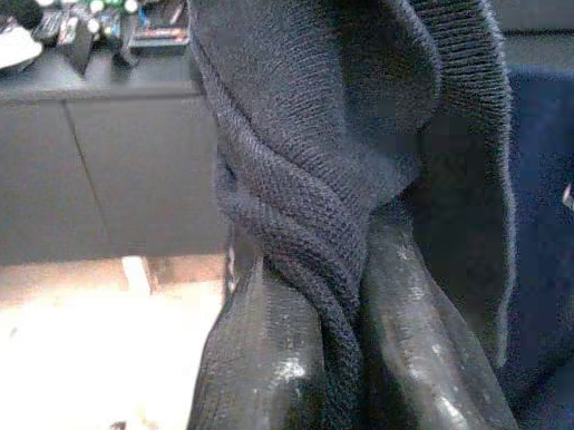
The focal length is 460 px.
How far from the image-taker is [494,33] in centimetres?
6.8

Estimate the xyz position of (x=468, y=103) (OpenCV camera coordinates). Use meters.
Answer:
(0.031, -0.019, 0.076)

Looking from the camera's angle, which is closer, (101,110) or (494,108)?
(494,108)

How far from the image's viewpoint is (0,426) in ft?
2.65

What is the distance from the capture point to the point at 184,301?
1.00 meters

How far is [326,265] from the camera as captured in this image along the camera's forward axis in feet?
0.20

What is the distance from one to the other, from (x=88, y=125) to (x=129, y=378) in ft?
1.63

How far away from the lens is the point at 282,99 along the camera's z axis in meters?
0.07

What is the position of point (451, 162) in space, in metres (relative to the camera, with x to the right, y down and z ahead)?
(0.032, -0.010, 0.087)

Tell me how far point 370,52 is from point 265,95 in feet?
0.07

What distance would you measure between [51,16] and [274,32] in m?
0.79

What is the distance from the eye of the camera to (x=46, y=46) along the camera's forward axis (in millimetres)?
671

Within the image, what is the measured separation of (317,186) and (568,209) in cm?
25.3

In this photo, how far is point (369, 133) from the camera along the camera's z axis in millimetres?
81

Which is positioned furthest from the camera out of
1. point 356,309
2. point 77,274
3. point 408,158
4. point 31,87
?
point 77,274

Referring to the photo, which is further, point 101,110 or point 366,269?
point 101,110

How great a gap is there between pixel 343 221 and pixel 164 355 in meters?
0.92

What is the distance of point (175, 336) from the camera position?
3.058ft

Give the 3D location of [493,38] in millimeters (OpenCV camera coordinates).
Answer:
(32, -28, 69)

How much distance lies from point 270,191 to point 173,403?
0.87m

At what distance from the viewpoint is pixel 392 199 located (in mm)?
82

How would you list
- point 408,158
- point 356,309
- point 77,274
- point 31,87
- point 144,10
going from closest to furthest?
1. point 356,309
2. point 408,158
3. point 31,87
4. point 144,10
5. point 77,274

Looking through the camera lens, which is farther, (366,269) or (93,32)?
(93,32)
